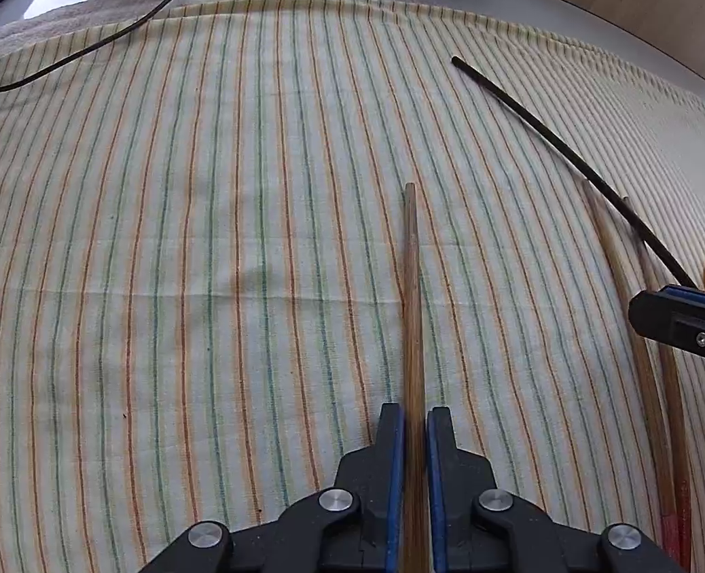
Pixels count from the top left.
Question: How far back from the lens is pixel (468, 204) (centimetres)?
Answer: Estimated at 17.1 cm.

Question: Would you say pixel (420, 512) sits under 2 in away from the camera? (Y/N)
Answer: N

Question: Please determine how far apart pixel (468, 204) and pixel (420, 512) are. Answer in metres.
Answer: Around 0.123 m.

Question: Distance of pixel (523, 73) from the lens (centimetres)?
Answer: 23.9 cm, roughly.

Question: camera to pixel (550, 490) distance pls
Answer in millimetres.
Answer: The camera is 122 mm from pixel (550, 490).

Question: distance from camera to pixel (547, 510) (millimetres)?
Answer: 118 mm, roughly.

